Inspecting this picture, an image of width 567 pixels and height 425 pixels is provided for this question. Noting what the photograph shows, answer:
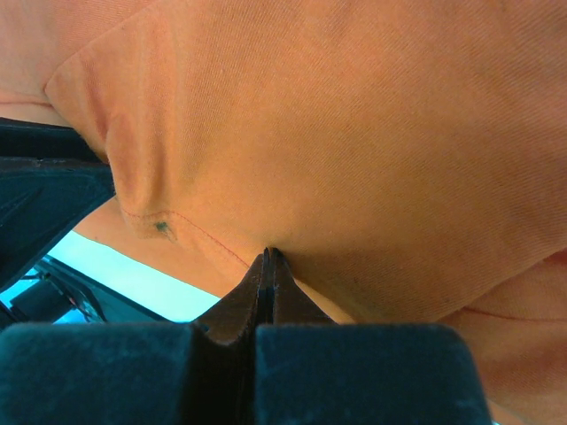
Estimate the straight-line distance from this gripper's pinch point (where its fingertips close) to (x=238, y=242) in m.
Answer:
0.017

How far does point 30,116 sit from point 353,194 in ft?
0.721

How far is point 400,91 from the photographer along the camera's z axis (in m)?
0.076

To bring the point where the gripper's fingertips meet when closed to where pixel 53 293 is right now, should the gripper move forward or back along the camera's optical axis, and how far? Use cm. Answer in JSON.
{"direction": "forward", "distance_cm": 34.6}

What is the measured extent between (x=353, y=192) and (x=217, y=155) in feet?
0.177

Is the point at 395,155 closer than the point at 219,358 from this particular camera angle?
No

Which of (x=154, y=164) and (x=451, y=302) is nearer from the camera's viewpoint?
(x=451, y=302)

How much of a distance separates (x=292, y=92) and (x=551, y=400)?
0.104 meters

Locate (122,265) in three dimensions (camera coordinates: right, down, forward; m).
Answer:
(-0.142, 0.044, 0.301)

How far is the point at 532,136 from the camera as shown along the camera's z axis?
0.216 feet

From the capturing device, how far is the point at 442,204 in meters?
0.085

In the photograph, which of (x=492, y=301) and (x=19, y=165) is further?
(x=19, y=165)

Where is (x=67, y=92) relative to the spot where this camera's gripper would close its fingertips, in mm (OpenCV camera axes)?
(-90, -73, 2)

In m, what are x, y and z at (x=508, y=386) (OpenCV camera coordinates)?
(0.061, 0.047, 0.094)

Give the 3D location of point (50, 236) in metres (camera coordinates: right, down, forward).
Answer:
(-0.106, 0.010, 0.155)

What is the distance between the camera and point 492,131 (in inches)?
2.75

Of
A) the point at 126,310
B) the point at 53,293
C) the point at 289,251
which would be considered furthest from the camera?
the point at 53,293

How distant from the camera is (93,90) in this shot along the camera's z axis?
0.470 feet

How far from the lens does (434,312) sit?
0.101 metres

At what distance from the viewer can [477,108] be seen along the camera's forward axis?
0.228 feet

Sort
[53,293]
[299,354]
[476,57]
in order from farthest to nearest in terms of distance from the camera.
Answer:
[53,293]
[476,57]
[299,354]

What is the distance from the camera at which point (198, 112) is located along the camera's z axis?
0.378 feet

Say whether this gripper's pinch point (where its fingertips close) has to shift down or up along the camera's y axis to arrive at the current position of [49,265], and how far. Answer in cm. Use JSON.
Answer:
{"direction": "down", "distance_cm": 5.0}

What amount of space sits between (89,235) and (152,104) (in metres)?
0.186

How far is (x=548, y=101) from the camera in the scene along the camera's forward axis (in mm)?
62

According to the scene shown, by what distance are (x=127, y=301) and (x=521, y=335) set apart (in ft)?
1.187

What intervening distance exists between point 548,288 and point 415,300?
0.034m
